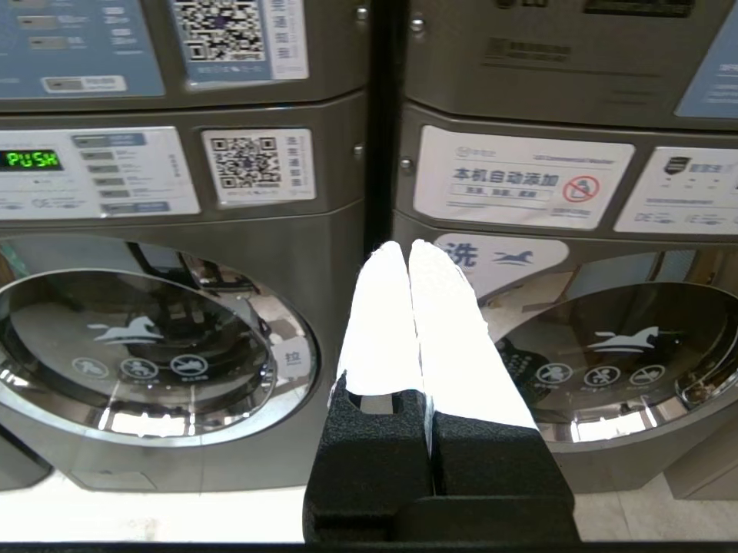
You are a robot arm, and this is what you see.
(1) Not the pixel distance, the real one: how far is the spot at pixel (504, 316) from the spot at pixel (646, 31) in millimeters? Just the number.
Solution: 367
(2) Looking at this photo, is the spot at pixel (646, 31) or the spot at pixel (329, 250) farther from where the picture was taken?
Solution: spot at pixel (329, 250)
(3) Range to the spot at pixel (293, 168) in millimeters? Just the number.
Solution: 507
(4) Need depth of the spot at pixel (663, 131) from the camera. I need it in millimeters. Just the number.
Solution: 445
